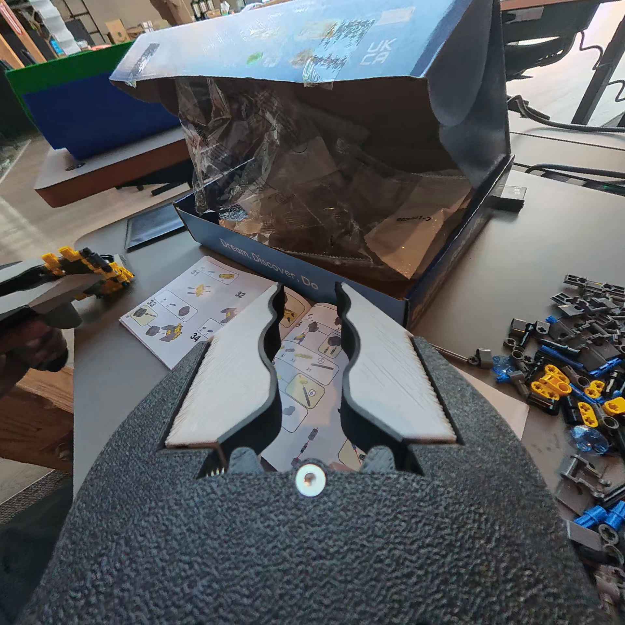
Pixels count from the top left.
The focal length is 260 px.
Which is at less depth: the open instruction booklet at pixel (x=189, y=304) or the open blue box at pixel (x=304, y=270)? the open blue box
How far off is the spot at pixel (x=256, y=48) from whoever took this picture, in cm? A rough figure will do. roughly 15cm
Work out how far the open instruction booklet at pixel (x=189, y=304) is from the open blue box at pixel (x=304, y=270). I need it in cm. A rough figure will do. roughly 15cm
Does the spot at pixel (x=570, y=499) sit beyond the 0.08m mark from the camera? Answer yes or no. yes
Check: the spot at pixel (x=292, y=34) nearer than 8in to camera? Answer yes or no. yes
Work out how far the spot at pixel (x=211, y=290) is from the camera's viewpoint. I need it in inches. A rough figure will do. roughly 12in
